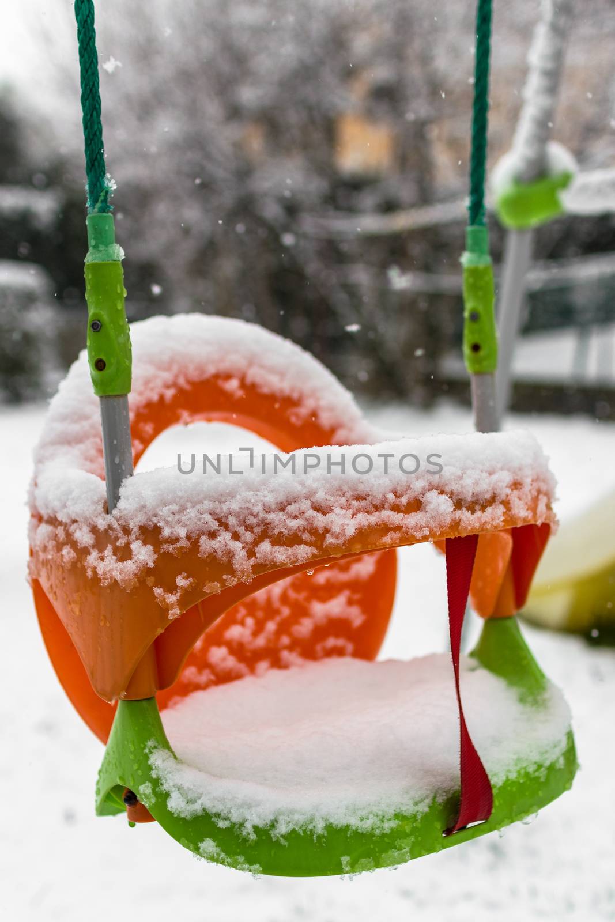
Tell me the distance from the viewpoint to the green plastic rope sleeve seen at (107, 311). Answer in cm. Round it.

Depth: 72 centimetres.

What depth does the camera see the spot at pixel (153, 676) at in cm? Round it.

76 centimetres.

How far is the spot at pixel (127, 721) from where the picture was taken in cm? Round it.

The spot at pixel (127, 721) sits about 77 centimetres away.

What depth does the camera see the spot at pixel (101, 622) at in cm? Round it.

I'd estimate 74 centimetres.

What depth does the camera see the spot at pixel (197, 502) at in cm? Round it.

Roughly 72 centimetres from the viewpoint.

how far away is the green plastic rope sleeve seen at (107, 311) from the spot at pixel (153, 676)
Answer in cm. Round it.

Roughly 23 centimetres.

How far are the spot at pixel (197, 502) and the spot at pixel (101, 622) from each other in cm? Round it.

About 10 centimetres, straight-line.

